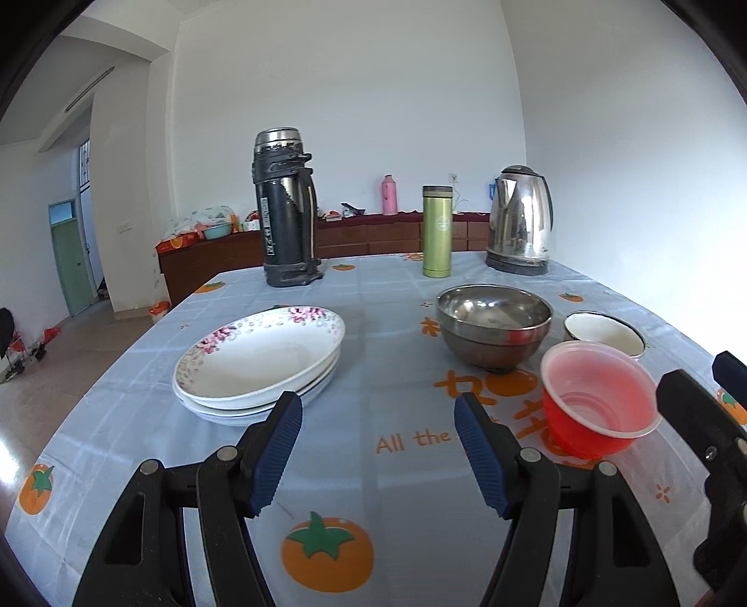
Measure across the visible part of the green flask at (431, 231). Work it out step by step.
Actual size ≈ 6.1 cm
Endpoints: (421, 231), (452, 231)
Size in the image = 452 − 421 = 31 px
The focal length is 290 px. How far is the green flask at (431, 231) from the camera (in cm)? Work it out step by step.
Depth = focal length × actual size / size in the image = 290 × 6.1 / 31 = 57.1 cm
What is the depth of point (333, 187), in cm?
235.7
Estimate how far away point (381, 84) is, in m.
1.947
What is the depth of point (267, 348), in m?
0.317
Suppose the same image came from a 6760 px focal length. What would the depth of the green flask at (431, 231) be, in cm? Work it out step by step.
Depth = focal length × actual size / size in the image = 6760 × 6.1 / 31 = 1330.2 cm
